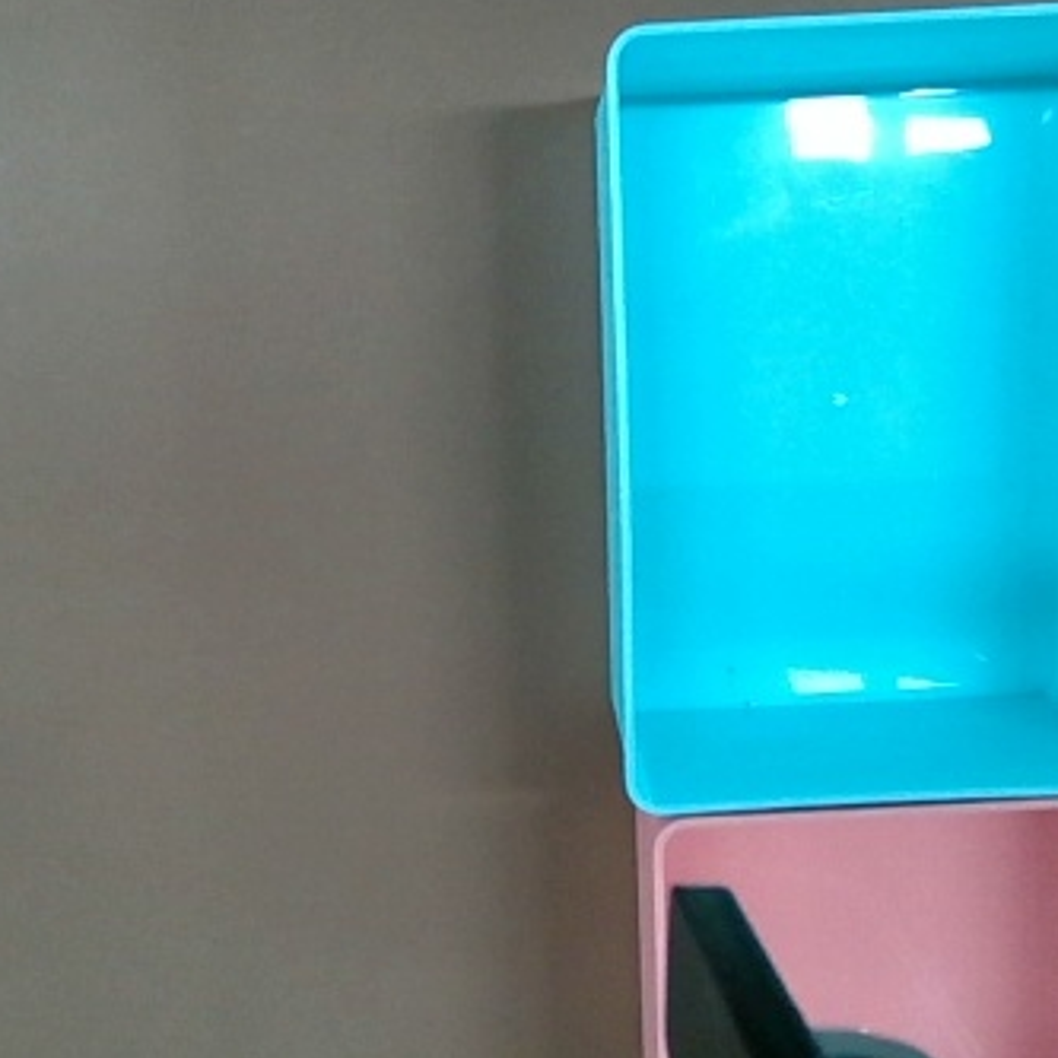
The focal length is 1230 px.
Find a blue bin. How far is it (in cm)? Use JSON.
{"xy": [916, 239], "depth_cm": 57.8}
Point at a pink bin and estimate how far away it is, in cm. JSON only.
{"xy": [1030, 938], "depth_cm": 60.9}
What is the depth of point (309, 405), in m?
0.592
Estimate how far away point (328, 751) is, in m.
0.612
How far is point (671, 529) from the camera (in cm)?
59.7
